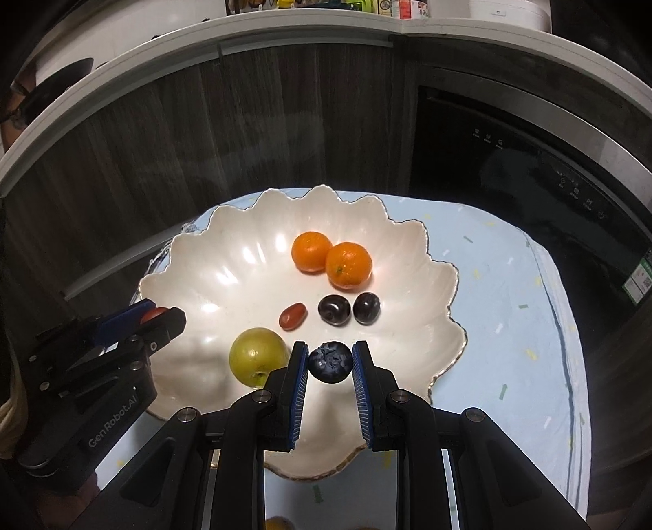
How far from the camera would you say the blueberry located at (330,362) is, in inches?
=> 4.4 in
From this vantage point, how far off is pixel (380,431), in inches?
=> 2.4 in
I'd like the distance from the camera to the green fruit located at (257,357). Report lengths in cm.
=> 16.8 cm
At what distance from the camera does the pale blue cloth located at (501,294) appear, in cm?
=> 24.3 cm
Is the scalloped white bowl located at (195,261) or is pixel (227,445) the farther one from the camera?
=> the scalloped white bowl located at (195,261)
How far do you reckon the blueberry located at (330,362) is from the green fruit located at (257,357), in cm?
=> 7.9 cm
